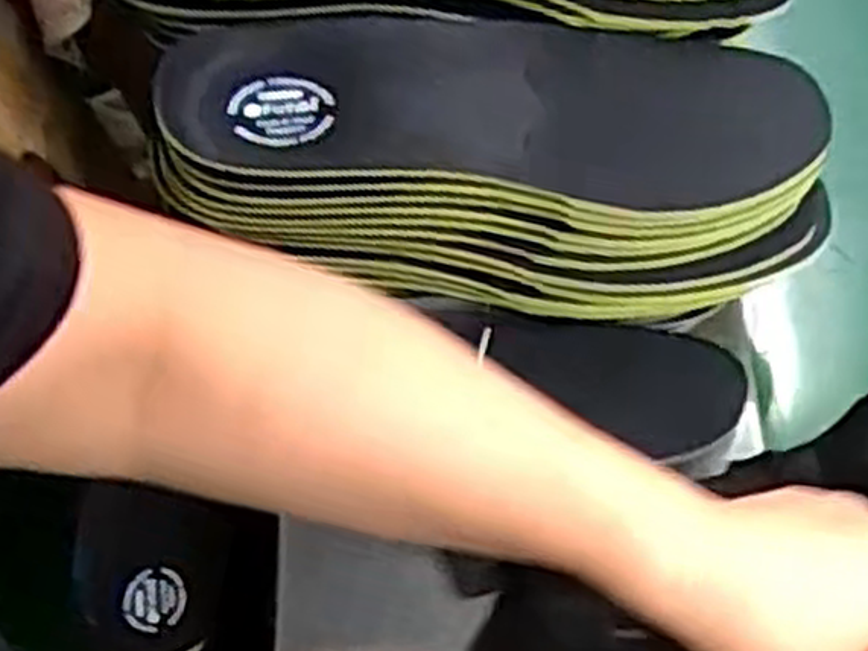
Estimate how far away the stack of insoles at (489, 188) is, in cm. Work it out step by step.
Edge pixels: (153, 132), (826, 201)
True size ≈ 30.2 cm
Size in pixels = √((826 − 153)² + (201 − 132)²) = 677 px
Focal length ≈ 1190 px
Depth = focal length × true size / size in pixels = 1190 × 30.2 / 677 = 53.1 cm
